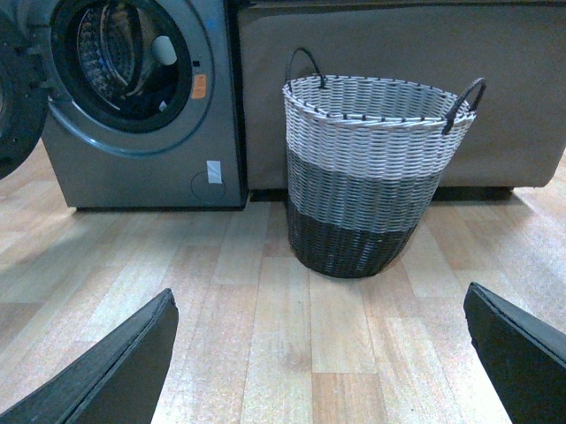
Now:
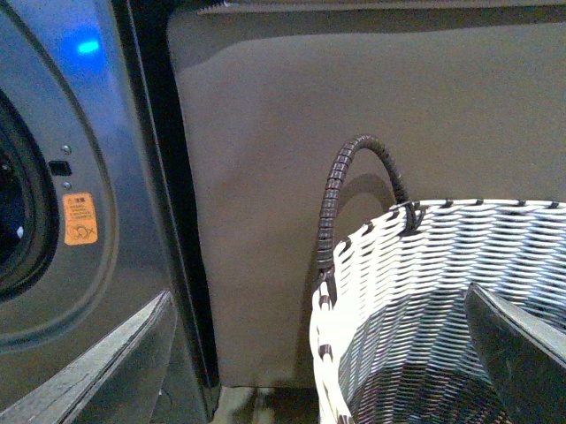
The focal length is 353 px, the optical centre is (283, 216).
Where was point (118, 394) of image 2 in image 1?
on the gripper
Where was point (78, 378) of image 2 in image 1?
on the gripper
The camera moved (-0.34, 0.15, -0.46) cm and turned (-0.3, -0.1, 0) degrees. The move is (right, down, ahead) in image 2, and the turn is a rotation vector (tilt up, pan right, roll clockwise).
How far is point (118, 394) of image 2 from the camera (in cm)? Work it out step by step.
Same point in image 1: it moves with the camera, so can't triangulate
Estimated depth ~ 7.5 cm
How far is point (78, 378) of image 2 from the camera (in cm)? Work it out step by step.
Same point in image 1: it moves with the camera, so can't triangulate
Estimated depth ~ 6.8 cm
